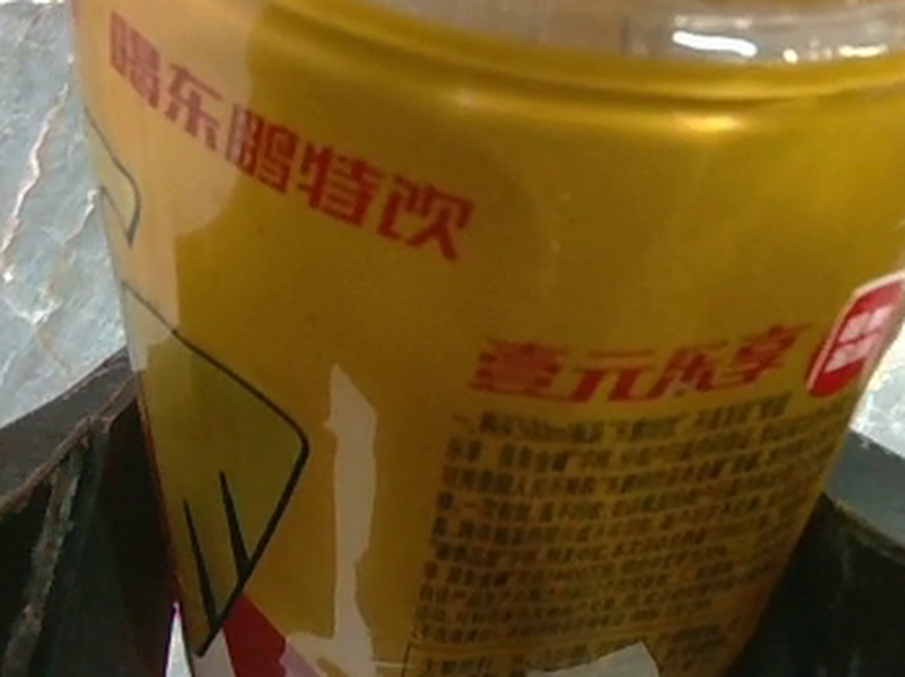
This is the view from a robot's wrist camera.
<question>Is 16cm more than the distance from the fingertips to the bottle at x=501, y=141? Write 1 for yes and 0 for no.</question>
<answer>1</answer>
